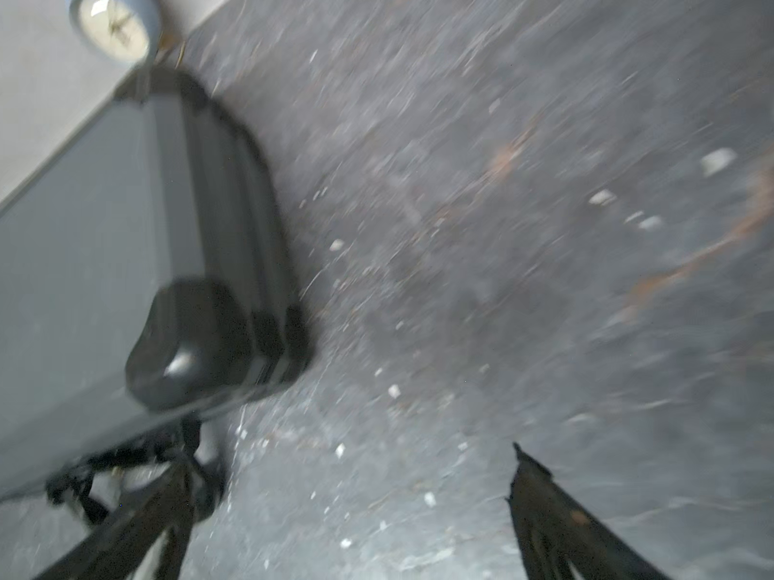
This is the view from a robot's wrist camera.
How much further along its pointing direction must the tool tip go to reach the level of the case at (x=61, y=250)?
137 mm

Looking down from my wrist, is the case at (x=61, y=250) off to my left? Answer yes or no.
Yes

